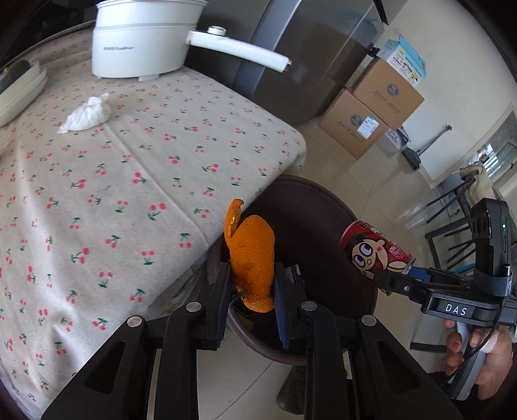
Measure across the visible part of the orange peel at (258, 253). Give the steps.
Real size ≈ 2.7 cm
Opposite edges: (229, 260), (274, 250)
Size in pixels = √((274 − 229)² + (260 − 250)²) = 46 px
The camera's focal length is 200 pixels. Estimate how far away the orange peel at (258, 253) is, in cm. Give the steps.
Distance from the camera = focal length × real size / size in pixels = 200 × 2.7 / 46 = 11.7 cm
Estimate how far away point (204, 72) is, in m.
0.46
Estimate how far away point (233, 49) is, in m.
0.28
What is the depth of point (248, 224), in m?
0.13
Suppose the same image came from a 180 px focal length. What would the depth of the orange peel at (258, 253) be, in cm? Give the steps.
Distance from the camera = focal length × real size / size in pixels = 180 × 2.7 / 46 = 10.6 cm
